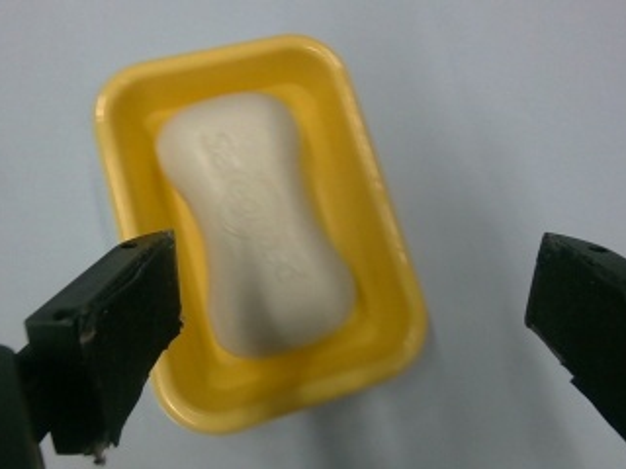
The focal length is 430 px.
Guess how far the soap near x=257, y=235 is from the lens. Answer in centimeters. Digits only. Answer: 13.6
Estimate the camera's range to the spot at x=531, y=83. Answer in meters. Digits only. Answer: 0.209
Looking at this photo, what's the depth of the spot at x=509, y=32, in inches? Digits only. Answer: 8.4
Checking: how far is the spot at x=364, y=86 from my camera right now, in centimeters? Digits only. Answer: 19.7
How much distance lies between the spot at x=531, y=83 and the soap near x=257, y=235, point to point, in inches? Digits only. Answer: 6.4
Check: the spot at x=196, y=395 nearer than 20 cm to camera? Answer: yes
